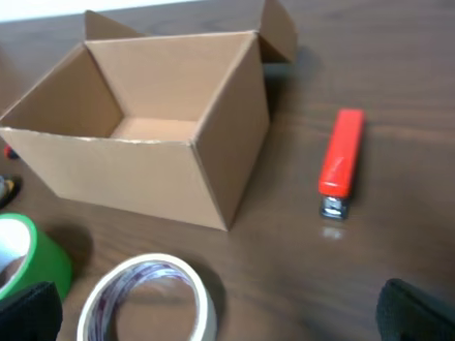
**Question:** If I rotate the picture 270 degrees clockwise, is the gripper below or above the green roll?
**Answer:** above

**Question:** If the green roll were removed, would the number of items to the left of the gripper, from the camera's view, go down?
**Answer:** yes

